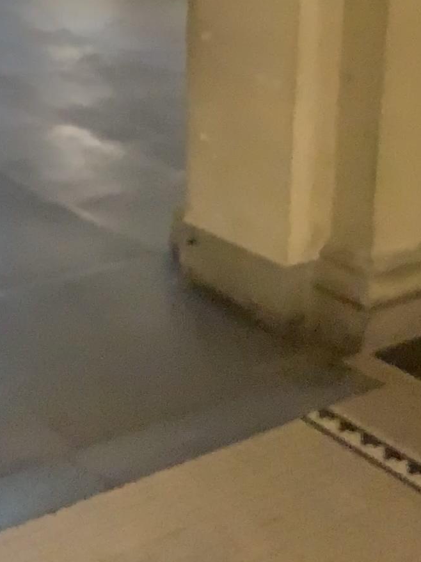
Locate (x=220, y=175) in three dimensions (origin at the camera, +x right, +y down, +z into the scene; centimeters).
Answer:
(3, -36, 350)

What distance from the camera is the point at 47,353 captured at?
3.17 meters

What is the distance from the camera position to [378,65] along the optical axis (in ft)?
10.2

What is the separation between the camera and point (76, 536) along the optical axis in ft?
7.54

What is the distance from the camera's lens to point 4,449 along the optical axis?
2633mm

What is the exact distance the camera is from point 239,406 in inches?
114

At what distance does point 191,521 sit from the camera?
2362 mm

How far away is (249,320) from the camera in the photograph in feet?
11.4

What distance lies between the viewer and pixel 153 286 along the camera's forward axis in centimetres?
372

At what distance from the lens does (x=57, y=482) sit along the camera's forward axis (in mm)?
2496

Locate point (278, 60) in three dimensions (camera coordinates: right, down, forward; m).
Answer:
(0.21, -0.67, 3.12)

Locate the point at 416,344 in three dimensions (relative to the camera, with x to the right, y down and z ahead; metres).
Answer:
(0.64, 0.19, 3.27)
